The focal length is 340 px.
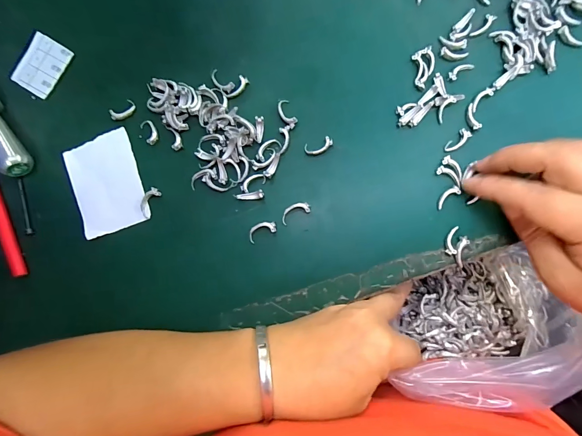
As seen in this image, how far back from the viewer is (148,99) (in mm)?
263

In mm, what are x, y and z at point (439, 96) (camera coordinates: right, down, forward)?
(108, -89, 245)

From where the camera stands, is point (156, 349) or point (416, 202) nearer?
point (156, 349)

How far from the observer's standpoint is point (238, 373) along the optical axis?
0.624 feet

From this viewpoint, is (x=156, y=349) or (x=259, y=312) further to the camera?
(x=259, y=312)

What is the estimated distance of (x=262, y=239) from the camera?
0.251 metres

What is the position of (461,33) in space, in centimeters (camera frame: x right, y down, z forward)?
(12.7, -13.8, 25.1)

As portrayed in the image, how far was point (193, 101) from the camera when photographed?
26.0cm

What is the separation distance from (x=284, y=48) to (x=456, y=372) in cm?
27.0

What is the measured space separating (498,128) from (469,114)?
0.023 meters

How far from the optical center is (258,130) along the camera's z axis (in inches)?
10.04

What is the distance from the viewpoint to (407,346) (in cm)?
22.2

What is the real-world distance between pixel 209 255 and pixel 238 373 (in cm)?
9.0

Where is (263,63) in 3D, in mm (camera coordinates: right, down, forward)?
(-22, -121, 263)

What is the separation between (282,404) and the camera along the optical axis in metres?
0.191

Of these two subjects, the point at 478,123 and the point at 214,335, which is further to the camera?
the point at 478,123

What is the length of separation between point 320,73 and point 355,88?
0.097 feet

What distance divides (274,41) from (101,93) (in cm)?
14.4

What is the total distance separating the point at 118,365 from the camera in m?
0.199

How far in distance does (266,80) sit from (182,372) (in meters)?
0.212

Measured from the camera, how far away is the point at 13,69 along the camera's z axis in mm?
276
